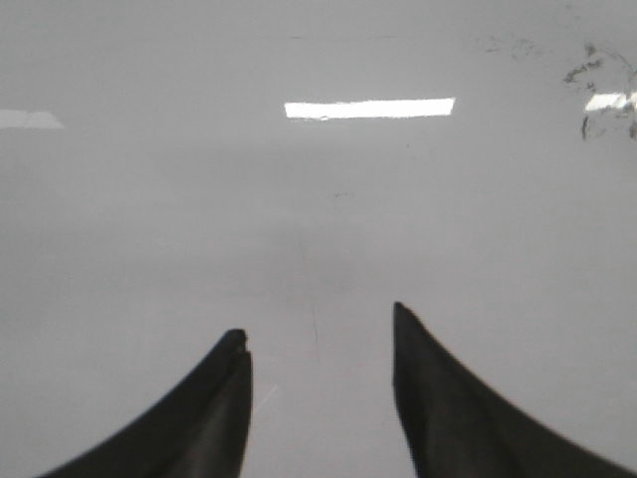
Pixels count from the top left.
- the point at (161, 360) distance to camera: 354 millimeters
- lens-to-point at (563, 394) distance: 352 millimeters
- the point at (150, 118) depth from viewpoint: 321 millimeters
- the point at (454, 230) depth from viewpoint: 330 millimeters
- depth at the point at (559, 131): 316 millimeters
- the point at (189, 303) z-depth: 345 millimeters
- the point at (485, 222) distance from lens: 329 millimeters
